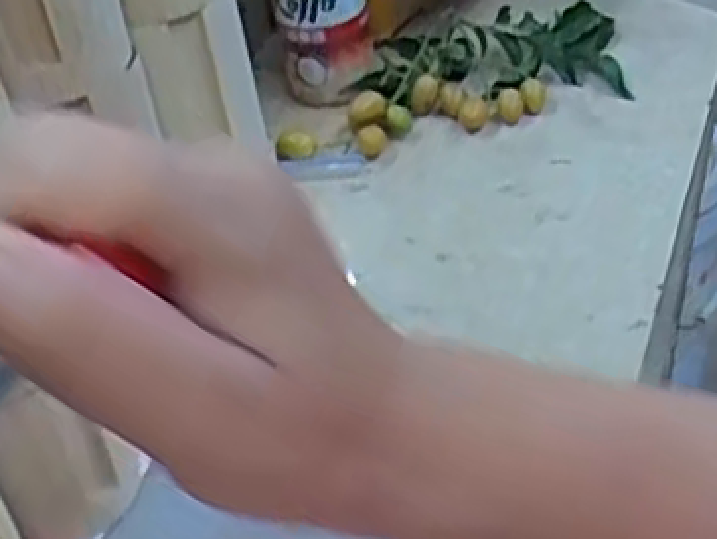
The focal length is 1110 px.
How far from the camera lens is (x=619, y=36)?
2.883 feet

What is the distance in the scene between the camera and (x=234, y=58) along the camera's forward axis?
1.906 ft

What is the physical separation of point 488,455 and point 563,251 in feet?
1.51

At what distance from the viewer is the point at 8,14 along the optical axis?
46.8 centimetres

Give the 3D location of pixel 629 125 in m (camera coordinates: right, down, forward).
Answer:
(0.190, -0.101, 0.767)

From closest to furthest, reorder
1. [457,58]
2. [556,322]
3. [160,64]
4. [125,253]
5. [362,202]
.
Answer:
[125,253] → [160,64] → [556,322] → [362,202] → [457,58]

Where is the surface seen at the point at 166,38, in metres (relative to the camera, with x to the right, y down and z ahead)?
(-0.092, -0.112, 0.546)

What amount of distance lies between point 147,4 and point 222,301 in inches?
14.68

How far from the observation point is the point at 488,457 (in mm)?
227

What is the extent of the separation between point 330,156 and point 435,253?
0.14 metres

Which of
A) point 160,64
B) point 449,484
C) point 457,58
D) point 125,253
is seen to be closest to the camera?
point 125,253

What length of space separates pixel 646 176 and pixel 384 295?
20.2cm

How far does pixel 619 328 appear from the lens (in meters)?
0.61

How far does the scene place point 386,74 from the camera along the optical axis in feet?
2.69

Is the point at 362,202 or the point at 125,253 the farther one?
the point at 362,202

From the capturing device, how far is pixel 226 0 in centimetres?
57.1

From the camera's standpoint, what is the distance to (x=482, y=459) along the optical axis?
0.740ft

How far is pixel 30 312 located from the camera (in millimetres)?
180

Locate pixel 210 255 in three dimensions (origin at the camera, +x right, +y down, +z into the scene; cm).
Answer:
(-2.5, -0.2, 19.5)

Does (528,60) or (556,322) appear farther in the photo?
(528,60)

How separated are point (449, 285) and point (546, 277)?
0.190 ft

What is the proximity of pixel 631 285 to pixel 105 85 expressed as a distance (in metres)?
0.32
